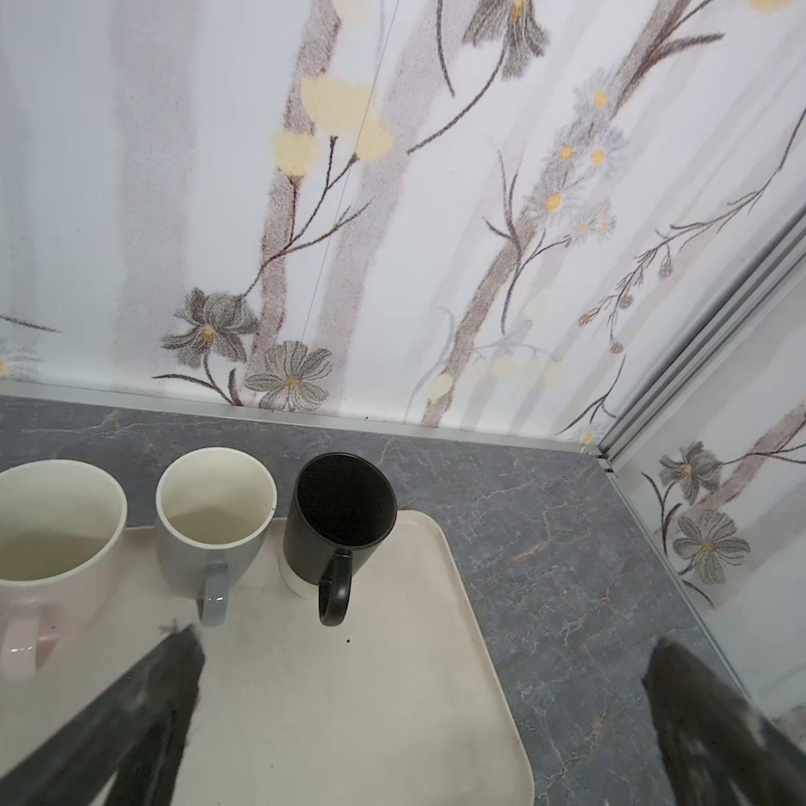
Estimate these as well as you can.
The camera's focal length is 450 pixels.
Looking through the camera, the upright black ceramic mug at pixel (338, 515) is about 16.1 inches away.
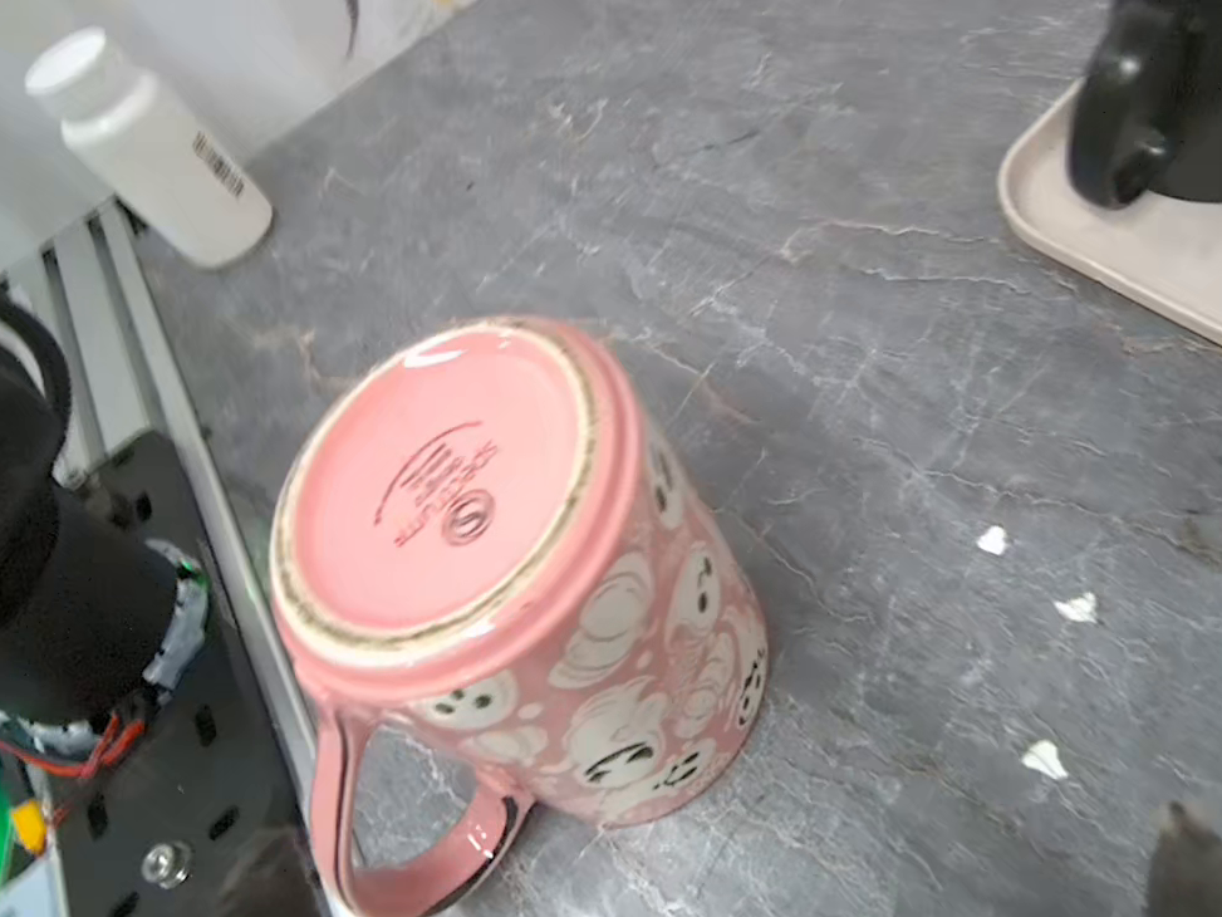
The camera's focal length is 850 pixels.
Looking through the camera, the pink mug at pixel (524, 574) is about 6.2 inches away.
